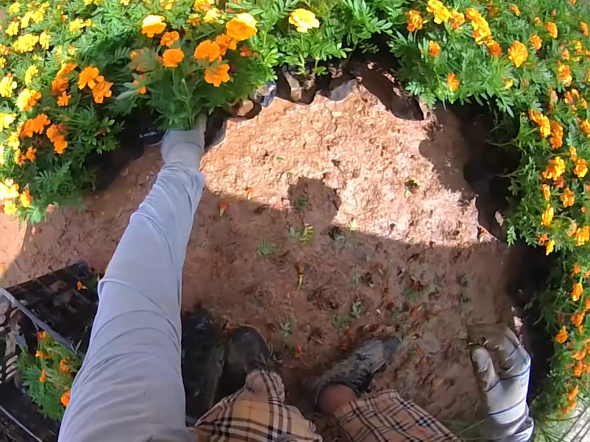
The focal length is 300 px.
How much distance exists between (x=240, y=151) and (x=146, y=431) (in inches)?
20.64

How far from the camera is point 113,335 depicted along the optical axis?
202mm

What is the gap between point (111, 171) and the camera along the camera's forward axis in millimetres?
550

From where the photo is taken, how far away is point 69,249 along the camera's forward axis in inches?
22.19

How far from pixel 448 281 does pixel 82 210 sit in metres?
0.880

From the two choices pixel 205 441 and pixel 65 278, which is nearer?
pixel 205 441

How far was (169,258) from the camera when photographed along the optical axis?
1.007ft

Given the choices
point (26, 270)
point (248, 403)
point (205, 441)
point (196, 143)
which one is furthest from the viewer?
point (26, 270)

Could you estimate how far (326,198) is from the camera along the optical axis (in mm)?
599

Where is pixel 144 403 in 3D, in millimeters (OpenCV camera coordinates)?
(-99, 127, 159)

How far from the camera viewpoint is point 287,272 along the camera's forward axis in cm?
60.2

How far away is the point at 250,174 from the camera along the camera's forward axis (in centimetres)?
58.9

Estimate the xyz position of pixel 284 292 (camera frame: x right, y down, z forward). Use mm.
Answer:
(-20, 148, 609)

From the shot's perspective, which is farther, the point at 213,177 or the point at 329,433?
the point at 329,433

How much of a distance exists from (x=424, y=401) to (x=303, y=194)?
25.98 inches

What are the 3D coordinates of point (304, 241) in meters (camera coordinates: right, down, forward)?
(0.018, 0.041, 0.596)

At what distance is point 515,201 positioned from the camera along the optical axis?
1.648 feet

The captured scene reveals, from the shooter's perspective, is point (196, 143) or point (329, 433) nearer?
point (196, 143)

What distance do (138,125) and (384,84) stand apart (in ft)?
1.746

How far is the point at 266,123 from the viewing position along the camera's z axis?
1.926 feet

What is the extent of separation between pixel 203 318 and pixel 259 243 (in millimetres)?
194

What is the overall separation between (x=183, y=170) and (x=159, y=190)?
0.054 m

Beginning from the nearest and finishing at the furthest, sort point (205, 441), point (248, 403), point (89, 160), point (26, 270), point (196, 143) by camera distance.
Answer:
point (205, 441) → point (248, 403) → point (196, 143) → point (89, 160) → point (26, 270)
